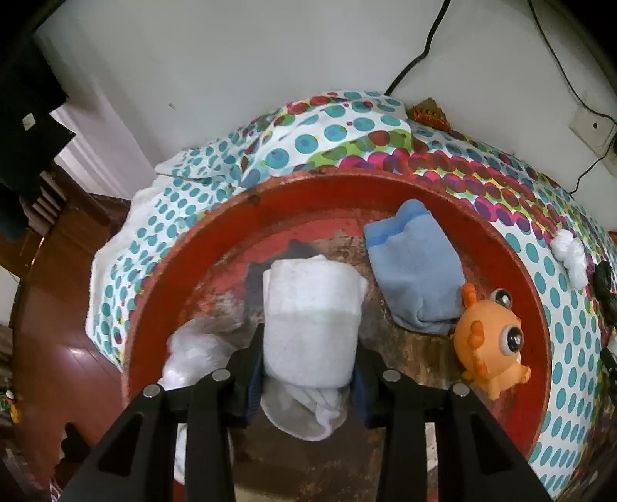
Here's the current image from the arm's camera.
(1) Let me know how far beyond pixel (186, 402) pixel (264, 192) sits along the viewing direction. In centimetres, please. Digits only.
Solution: 10.5
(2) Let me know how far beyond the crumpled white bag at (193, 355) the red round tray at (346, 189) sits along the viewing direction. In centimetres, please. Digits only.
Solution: 6.1
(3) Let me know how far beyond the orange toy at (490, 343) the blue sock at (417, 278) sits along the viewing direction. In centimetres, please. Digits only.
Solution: 4.9
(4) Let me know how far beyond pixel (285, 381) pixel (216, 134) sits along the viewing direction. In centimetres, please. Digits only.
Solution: 35.0
